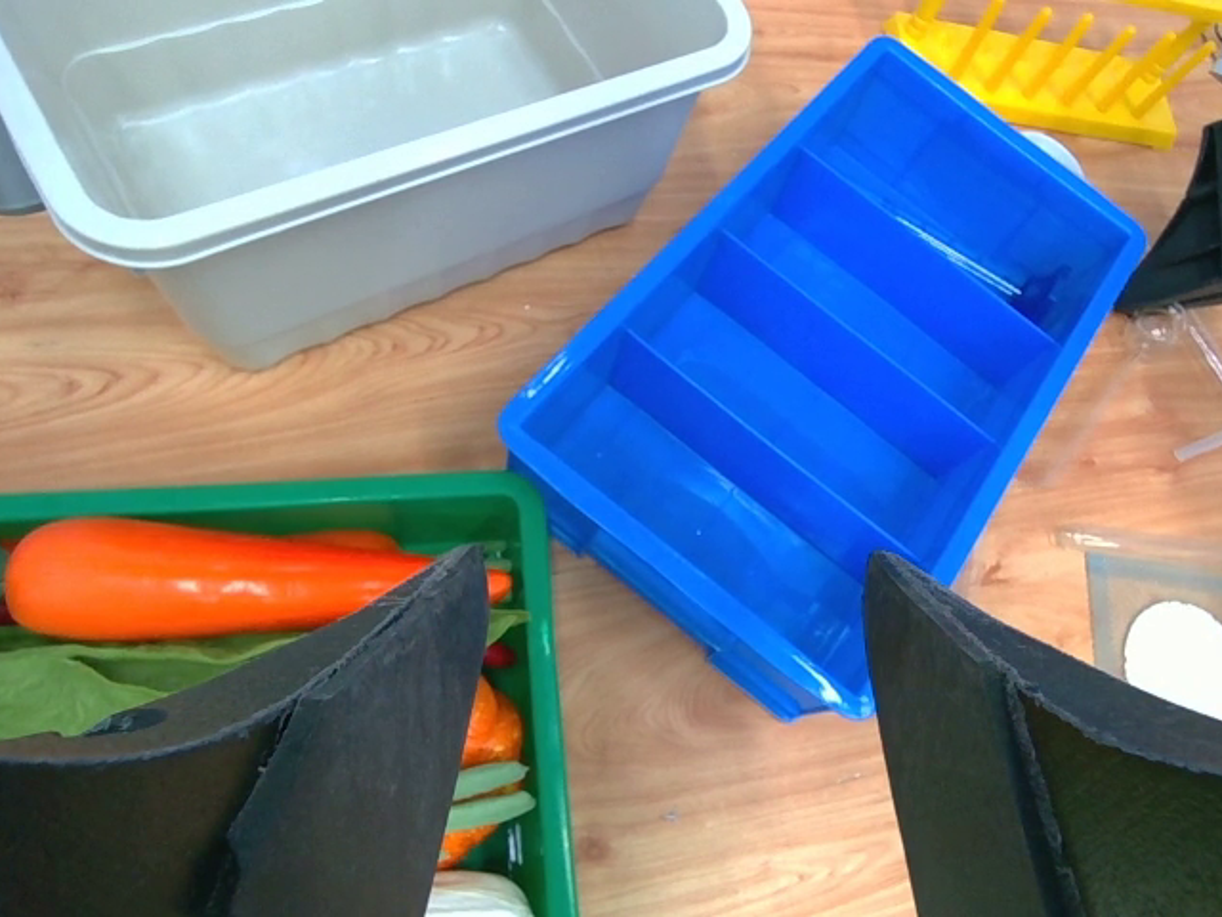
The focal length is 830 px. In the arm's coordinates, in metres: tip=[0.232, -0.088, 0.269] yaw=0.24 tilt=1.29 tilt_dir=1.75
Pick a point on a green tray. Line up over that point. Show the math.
Green tray: pixel (526, 574)
Where the gripper would land: (567, 699)
Offset right in the picture ≈ -0.021 m
Offset up in the picture ≈ 0.050 m
Picture right, in the arm's axes = (cos(yaw), sin(yaw)) = (cos(0.24), sin(0.24)) = (0.971, 0.238)
Picture up, in the arm's axes = (-sin(yaw), cos(yaw)) = (-0.238, 0.971)
Move = offset right × picture right + offset up × picture up = -0.021 × (0.971, 0.238) + 0.050 × (-0.238, 0.971) = (-0.032, 0.044) m
Goal = tip + move = (0.232, -0.088) + (-0.032, 0.044) = (0.200, -0.044) m
Length of the move = √((-0.032)² + 0.044²) = 0.054 m
Lined up before the move (within 0.02 m)? 0.054 ≥ 0.02, so no
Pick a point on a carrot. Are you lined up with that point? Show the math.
Carrot: pixel (220, 579)
Where the gripper would land: (567, 699)
Offset right in the picture ≈ -0.132 m
Offset up in the picture ≈ 0.035 m
Picture right, in the arm's axes = (cos(yaw), sin(yaw)) = (cos(0.24), sin(0.24)) = (0.971, 0.238)
Picture up, in the arm's axes = (-sin(yaw), cos(yaw)) = (-0.238, 0.971)
Move = offset right × picture right + offset up × picture up = -0.132 × (0.971, 0.238) + 0.035 × (-0.238, 0.971) = (-0.137, 0.003) m
Goal = tip + move = (0.232, -0.088) + (-0.137, 0.003) = (0.095, -0.085) m
Length of the move = √((-0.137)² + 0.003²) = 0.137 m
Lined up (within 0.02 m)? 0.137 ≥ 0.02, so no
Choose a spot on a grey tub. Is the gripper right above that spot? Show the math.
Grey tub: pixel (335, 172)
Where the gripper would land: (567, 699)
Offset right in the picture ≈ -0.103 m
Offset up in the picture ≈ 0.169 m
Picture right, in the arm's axes = (cos(yaw), sin(yaw)) = (cos(0.24), sin(0.24)) = (0.971, 0.238)
Picture up, in the arm's axes = (-sin(yaw), cos(yaw)) = (-0.238, 0.971)
Move = offset right × picture right + offset up × picture up = -0.103 × (0.971, 0.238) + 0.169 × (-0.238, 0.971) = (-0.140, 0.140) m
Goal = tip + move = (0.232, -0.088) + (-0.140, 0.140) = (0.092, 0.052) m
Length of the move = √((-0.140)² + 0.140²) = 0.198 m
Lined up (within 0.02 m)? 0.198 ≥ 0.02, so no
